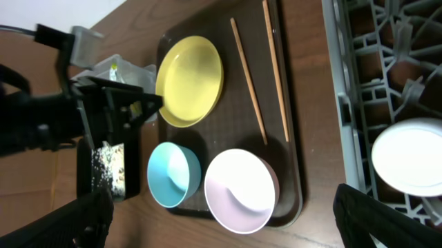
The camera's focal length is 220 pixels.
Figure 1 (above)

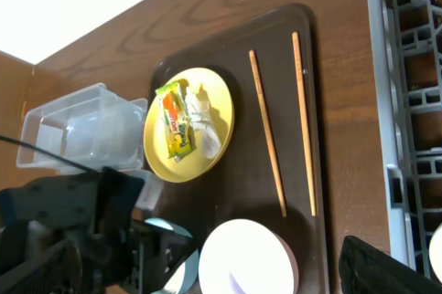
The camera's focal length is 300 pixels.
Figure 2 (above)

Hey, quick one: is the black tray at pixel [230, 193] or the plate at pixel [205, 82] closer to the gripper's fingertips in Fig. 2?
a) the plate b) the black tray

b

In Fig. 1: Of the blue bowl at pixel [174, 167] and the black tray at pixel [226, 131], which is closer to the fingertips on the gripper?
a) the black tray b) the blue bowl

a

